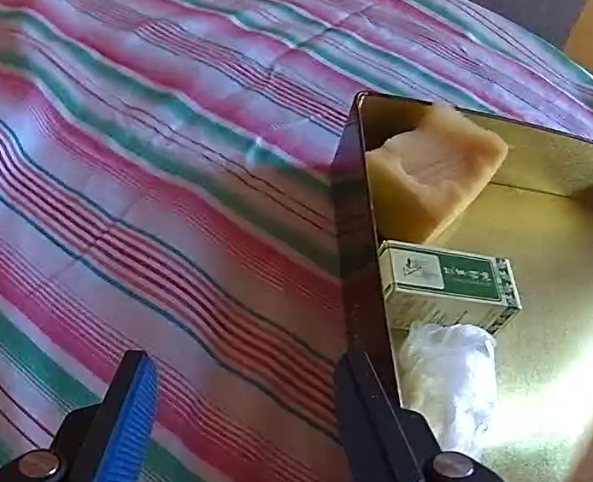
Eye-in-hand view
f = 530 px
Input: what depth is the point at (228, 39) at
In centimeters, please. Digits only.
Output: 39.1
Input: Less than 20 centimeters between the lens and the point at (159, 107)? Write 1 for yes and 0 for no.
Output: 0
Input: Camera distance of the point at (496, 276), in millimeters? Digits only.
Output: 249
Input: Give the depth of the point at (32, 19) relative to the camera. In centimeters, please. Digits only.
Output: 35.4
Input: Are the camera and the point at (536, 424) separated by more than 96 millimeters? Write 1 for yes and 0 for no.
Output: 1
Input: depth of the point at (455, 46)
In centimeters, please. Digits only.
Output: 46.9
